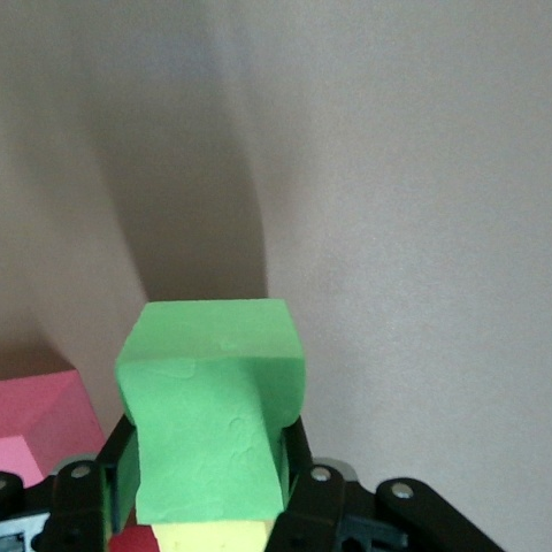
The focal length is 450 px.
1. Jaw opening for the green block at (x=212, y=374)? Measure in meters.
0.054 metres.
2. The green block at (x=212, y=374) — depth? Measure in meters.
0.135 metres.
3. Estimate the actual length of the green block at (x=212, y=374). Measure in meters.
0.078 metres.
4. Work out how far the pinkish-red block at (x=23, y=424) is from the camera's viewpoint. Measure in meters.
0.221 metres.
